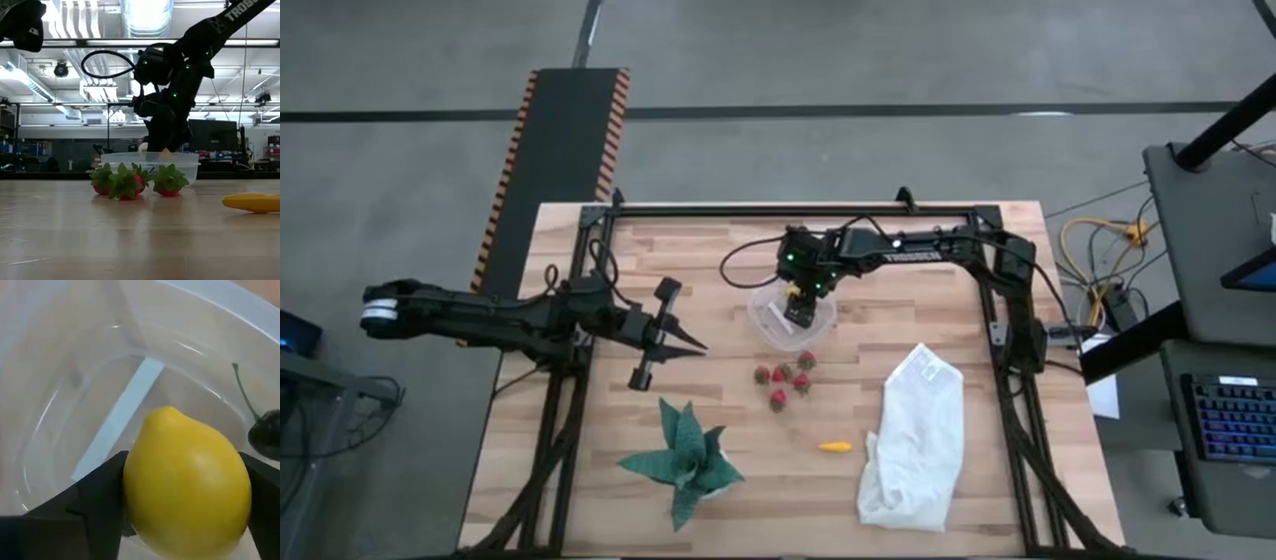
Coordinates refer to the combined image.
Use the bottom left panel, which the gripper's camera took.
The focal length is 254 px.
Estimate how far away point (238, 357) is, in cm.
14.5
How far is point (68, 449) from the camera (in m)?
0.154
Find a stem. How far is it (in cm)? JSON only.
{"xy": [246, 397], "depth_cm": 14.3}
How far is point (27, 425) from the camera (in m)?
0.159
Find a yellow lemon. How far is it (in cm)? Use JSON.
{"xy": [183, 483], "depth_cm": 7.2}
